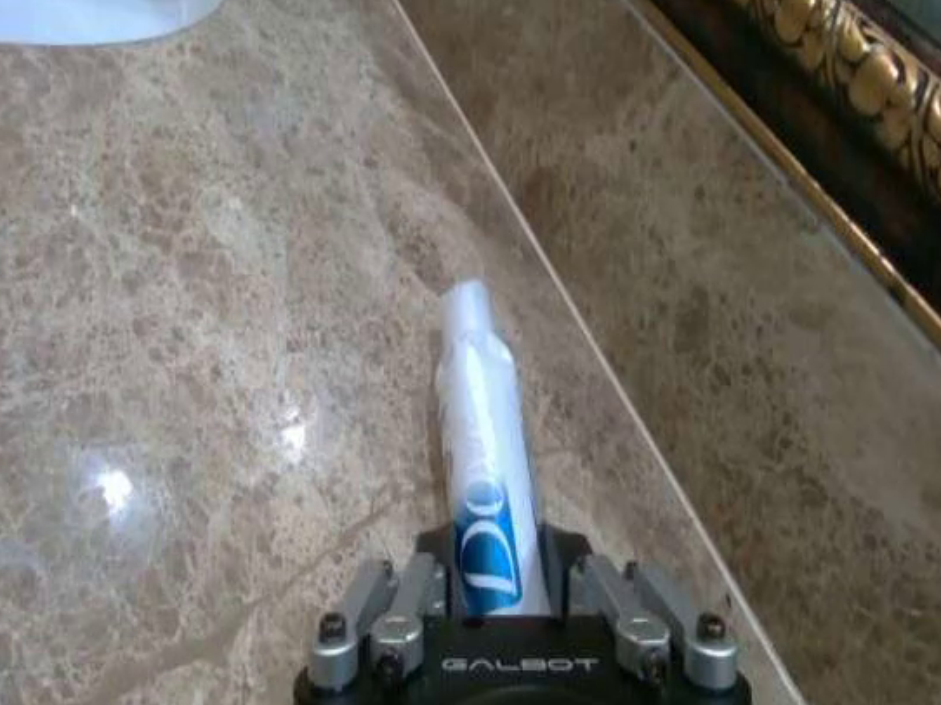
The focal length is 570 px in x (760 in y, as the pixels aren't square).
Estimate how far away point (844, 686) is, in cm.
23.9
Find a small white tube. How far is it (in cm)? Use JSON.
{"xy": [499, 573], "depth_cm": 19.8}
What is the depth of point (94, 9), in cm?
35.8
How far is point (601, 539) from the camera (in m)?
0.271
